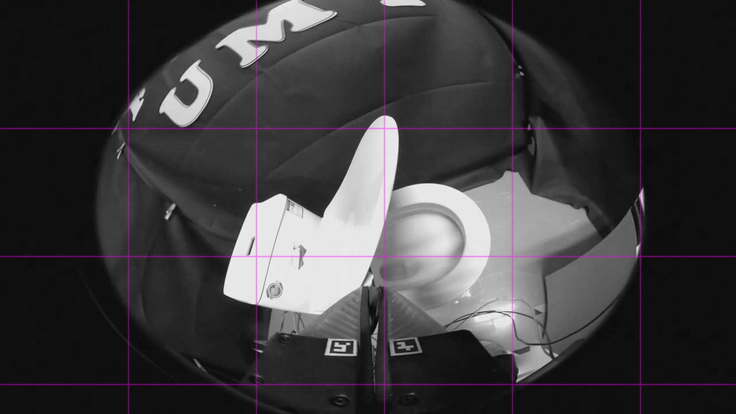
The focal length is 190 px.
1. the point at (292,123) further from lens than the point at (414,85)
yes
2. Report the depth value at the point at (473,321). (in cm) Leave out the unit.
57.8
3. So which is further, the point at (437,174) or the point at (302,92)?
point at (437,174)
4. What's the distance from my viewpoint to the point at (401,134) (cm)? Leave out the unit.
63.2
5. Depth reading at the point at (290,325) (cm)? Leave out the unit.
96.1
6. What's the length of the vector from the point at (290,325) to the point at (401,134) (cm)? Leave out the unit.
138.4
